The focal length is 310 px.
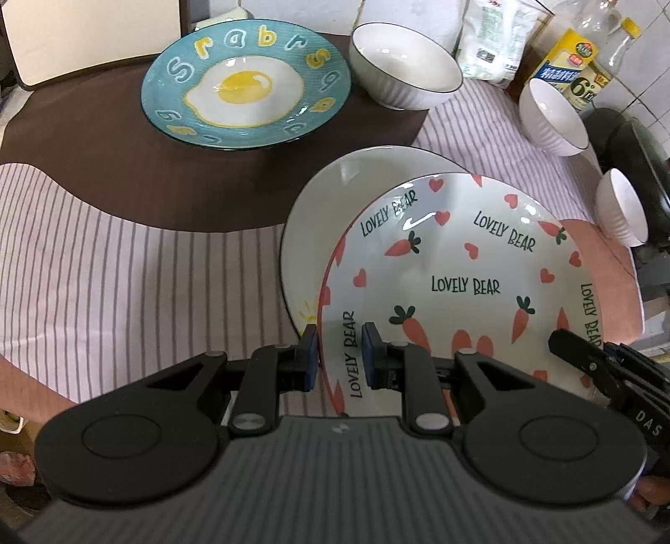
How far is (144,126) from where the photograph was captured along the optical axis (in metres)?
0.228

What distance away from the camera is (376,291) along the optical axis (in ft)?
0.574

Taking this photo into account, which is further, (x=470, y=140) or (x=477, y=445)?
(x=470, y=140)

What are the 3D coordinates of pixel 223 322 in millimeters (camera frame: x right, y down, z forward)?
(-76, 40, 196)

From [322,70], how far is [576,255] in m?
0.276

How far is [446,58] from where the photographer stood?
10.65 inches

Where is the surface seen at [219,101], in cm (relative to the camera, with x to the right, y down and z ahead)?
(-11.0, -14.8, 24.6)

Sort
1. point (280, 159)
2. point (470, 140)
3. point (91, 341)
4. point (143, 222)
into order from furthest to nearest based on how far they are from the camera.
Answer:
point (470, 140)
point (280, 159)
point (143, 222)
point (91, 341)

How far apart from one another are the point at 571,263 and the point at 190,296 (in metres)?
0.264

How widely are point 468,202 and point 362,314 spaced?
0.100 m

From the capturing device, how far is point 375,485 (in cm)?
4.4

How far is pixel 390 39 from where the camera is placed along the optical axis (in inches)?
11.16

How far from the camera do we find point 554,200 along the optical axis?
1.032ft

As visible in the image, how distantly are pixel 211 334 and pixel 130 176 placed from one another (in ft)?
0.491

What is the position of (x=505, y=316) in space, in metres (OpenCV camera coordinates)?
(0.110, 0.036, 0.185)

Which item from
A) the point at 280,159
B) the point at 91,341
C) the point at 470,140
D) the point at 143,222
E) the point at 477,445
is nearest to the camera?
the point at 477,445

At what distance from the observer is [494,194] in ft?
0.612

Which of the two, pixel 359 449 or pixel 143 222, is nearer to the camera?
pixel 359 449

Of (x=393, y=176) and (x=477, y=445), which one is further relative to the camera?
(x=393, y=176)

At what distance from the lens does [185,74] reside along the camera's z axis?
241 millimetres

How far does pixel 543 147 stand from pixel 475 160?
13.3 cm

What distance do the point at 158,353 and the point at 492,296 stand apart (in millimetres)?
223

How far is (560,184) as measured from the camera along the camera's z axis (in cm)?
32.8
